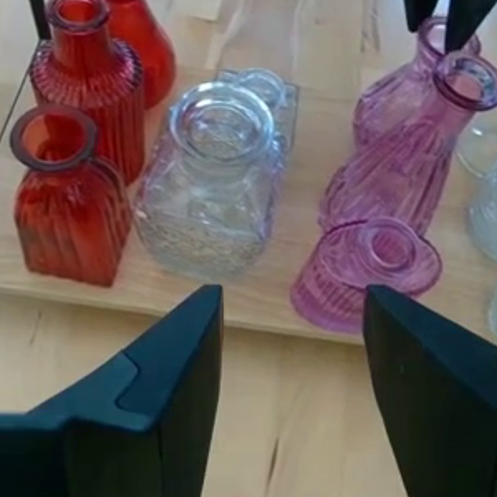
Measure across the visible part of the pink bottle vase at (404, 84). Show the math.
Real size ~ 7.5 cm
Edge pixels: (356, 141), (443, 40)
Size in the image = sqrt((443 - 356)**2 + (141 - 40)**2) = 133 px
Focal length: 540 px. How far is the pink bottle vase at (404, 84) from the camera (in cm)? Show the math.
Depth = focal length * real size / size in the image = 540 * 7.5 / 133 = 30.5 cm
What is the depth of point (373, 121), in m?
0.317
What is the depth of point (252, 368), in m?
0.357
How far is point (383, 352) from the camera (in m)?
0.093
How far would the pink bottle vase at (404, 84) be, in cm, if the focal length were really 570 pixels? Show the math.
Depth = focal length * real size / size in the image = 570 * 7.5 / 133 = 32.1 cm
